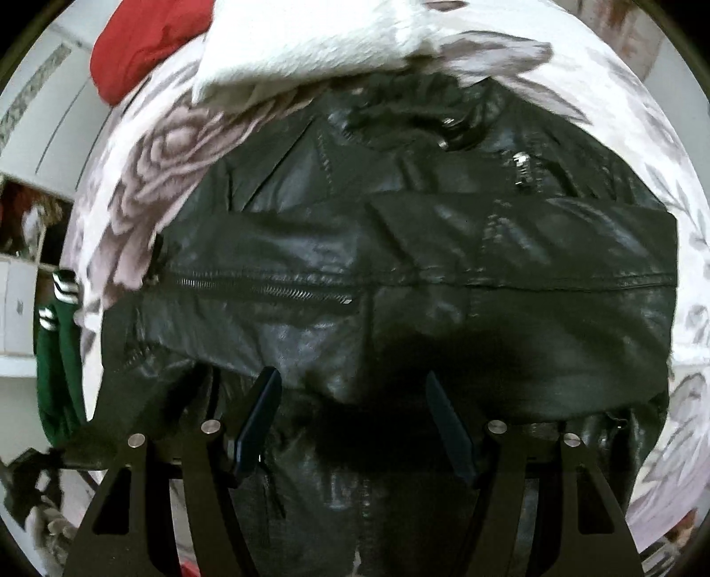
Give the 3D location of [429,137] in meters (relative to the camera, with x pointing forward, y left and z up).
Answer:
(0.153, -0.052, 0.109)

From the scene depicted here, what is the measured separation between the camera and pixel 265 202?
0.174 m

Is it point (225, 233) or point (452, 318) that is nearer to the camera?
point (452, 318)

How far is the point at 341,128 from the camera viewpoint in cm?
16.8

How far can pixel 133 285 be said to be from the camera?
0.657ft

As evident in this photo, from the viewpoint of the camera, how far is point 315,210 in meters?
0.155

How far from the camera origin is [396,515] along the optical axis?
0.349ft

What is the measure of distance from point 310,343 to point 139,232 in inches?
9.26

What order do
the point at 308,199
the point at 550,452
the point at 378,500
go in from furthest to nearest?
1. the point at 308,199
2. the point at 378,500
3. the point at 550,452

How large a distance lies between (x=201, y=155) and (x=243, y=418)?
0.805ft

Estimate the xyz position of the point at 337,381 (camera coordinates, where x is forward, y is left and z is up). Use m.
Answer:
(0.129, 0.007, -0.040)

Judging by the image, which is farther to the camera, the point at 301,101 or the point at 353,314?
the point at 301,101

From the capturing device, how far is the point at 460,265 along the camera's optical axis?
12.6 cm

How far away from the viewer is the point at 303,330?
0.143 m

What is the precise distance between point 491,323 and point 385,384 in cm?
5.7

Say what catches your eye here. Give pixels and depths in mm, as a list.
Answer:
- floral bedspread (147, 178): 227 mm
- leather jacket (399, 275): 133 mm

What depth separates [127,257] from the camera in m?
0.210

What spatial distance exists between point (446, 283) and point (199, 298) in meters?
0.158
